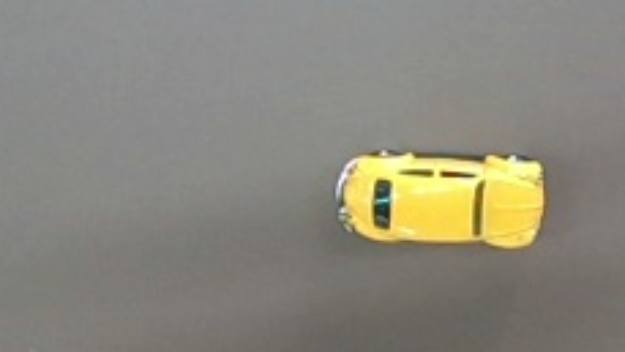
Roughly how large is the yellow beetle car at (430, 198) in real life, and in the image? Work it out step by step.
Actual size ~ 11.0 cm
Edges: (336, 194), (543, 203)
Apparent size = sqrt((543 - 336)**2 + (203 - 194)**2) = 207 px
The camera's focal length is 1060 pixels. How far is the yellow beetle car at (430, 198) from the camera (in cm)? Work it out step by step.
Distance from the camera = focal length * actual size / apparent size = 1060 * 11.0 / 207 = 56.3 cm
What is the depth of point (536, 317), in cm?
59.6
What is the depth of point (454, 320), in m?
0.595
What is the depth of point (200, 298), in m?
0.589
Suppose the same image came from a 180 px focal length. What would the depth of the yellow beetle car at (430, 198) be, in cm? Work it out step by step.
Distance from the camera = focal length * actual size / apparent size = 180 * 11.0 / 207 = 9.6 cm
